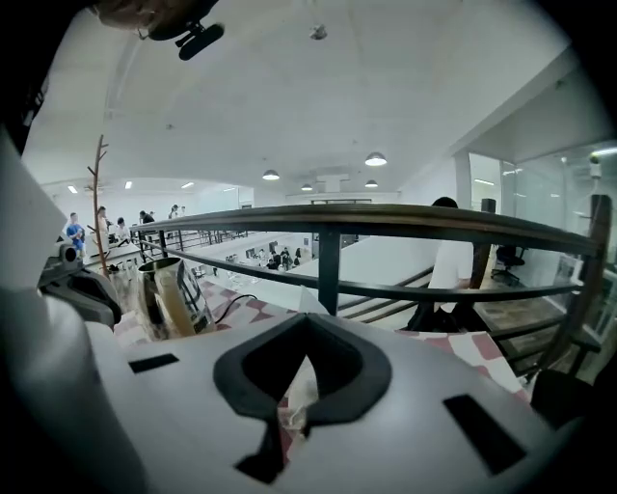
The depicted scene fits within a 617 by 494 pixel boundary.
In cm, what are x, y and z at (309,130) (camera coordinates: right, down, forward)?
(4.3, -325.6, 356.6)

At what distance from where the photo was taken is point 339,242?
400 millimetres

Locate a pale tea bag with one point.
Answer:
(297, 391)

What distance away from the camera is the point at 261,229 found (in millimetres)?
493

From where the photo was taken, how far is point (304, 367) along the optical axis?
220 millimetres

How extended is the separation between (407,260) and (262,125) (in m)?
4.478

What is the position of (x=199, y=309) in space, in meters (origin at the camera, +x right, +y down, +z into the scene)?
(-0.235, 0.141, 0.252)

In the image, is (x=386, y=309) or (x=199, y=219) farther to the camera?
(x=386, y=309)

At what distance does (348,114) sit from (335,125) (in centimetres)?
55.9

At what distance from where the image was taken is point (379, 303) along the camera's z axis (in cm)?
176.2

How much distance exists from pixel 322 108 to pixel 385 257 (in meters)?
3.584

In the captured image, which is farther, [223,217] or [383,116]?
[383,116]

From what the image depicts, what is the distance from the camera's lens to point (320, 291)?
0.432 meters

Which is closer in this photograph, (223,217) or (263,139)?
(223,217)

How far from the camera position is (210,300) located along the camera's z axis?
0.435m

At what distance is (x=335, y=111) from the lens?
2.764 metres

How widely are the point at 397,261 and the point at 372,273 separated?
359 millimetres

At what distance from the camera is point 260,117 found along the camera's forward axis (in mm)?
2857
